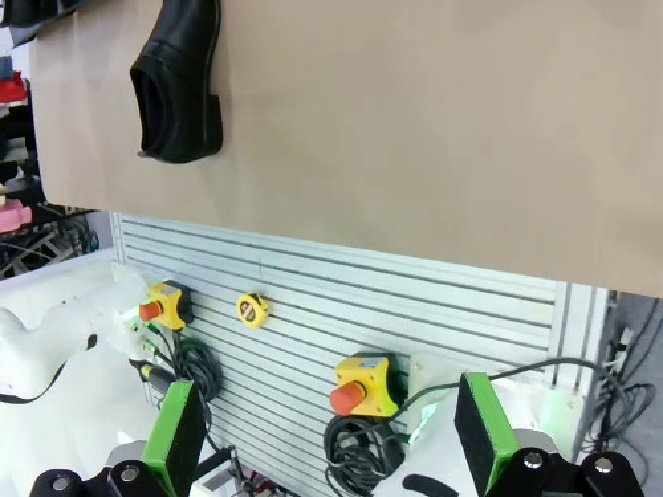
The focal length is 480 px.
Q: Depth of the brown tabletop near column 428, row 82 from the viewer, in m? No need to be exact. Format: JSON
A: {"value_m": 0.40}
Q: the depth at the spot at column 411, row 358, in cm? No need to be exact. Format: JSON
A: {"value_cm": 66}
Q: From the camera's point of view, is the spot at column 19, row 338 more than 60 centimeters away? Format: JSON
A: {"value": true}
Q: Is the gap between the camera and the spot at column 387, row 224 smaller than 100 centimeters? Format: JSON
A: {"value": true}
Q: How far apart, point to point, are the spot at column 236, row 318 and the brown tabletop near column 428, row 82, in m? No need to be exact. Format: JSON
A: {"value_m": 0.62}
